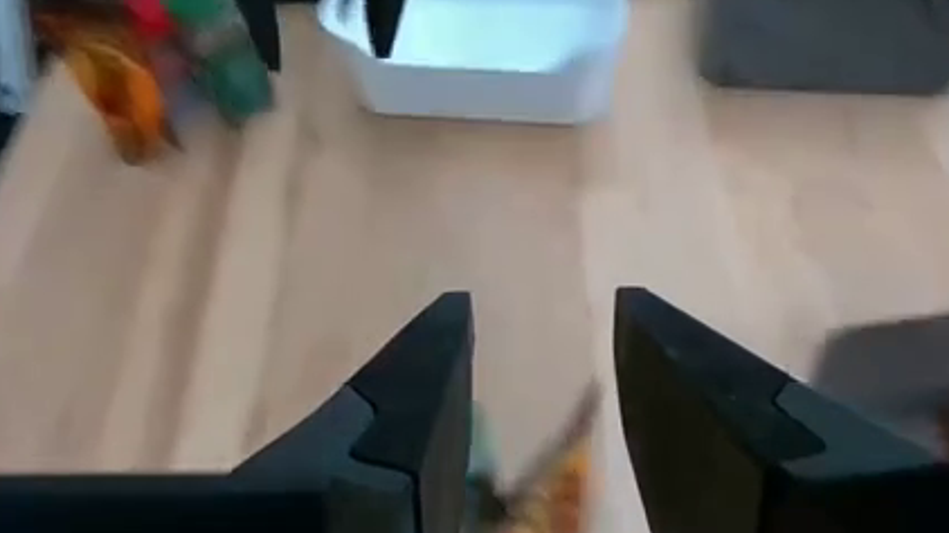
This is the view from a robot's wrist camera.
<question>if the hand moves 80 centimetres straight ahead, does it still fall short of the green-lidded jar at <228, 68>
(yes/no)</question>
<answer>No</answer>
<question>Is the green-lidded jar at <228, 68> leftward or rightward of the gripper? Answer in a sentence.</question>
<answer>That's left.</answer>
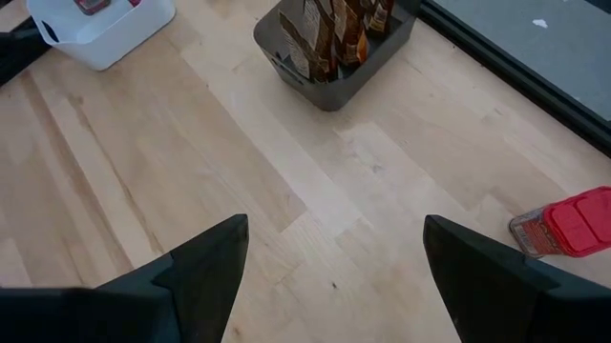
<question>if the hand moves 25 centimetres straight ahead, does it still fall short of the red-lidded container at <563, 229>
(yes/no)</question>
<answer>No</answer>
<question>Is the red-lidded container at <563, 229> leftward or rightward of the gripper? Answer in a sentence.</question>
<answer>That's right.</answer>
